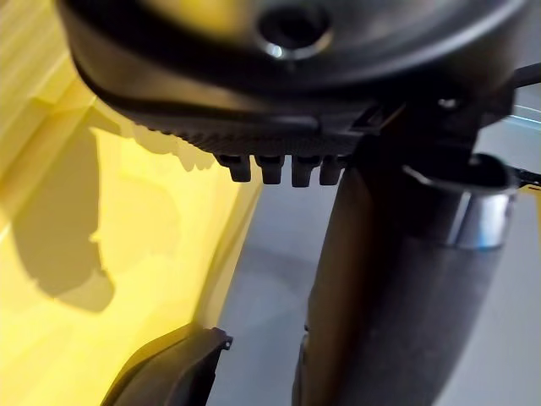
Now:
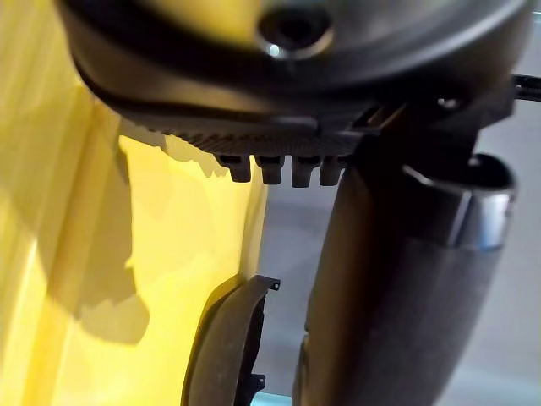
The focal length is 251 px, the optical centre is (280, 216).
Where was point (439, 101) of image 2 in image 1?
on the gripper
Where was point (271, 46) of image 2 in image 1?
moved
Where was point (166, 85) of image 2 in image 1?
on the gripper
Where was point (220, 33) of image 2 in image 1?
moved
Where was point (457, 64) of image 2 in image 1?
on the gripper
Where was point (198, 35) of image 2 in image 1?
on the gripper
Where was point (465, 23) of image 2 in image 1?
on the gripper
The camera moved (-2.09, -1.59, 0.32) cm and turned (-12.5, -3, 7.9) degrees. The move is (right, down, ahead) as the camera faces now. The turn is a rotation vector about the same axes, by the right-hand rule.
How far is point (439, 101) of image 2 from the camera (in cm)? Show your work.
Match in image 1: it moves with the camera, so can't triangulate
Estimated depth ≈ 4.7 cm
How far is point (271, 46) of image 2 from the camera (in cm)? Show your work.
Match in image 1: it moved, so can't triangulate
Estimated depth ≈ 4.0 cm
